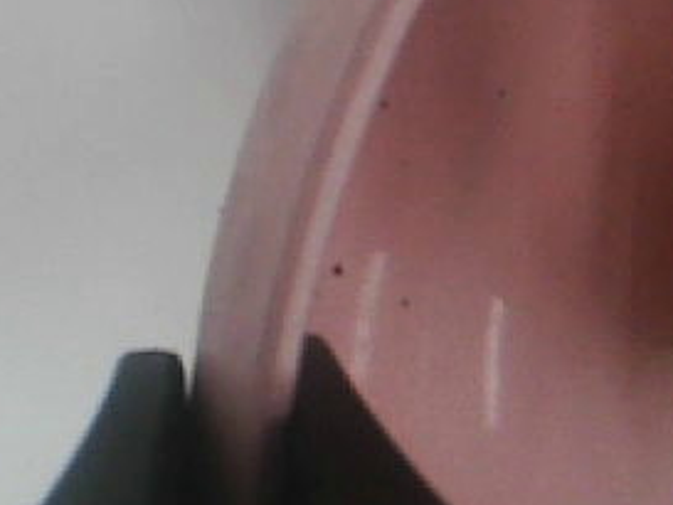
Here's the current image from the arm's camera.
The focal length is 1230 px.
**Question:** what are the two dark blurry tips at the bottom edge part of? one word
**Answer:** Gripper

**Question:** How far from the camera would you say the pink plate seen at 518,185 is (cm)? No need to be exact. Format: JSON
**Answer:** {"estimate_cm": 14}

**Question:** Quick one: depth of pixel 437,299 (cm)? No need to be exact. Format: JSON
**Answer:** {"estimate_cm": 13}

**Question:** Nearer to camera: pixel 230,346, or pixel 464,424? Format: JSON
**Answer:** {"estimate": "pixel 230,346"}

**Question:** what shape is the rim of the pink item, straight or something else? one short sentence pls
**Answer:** The rim is a smooth curve.

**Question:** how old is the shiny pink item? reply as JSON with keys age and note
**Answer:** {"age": null, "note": "can't tell its age from a photo"}

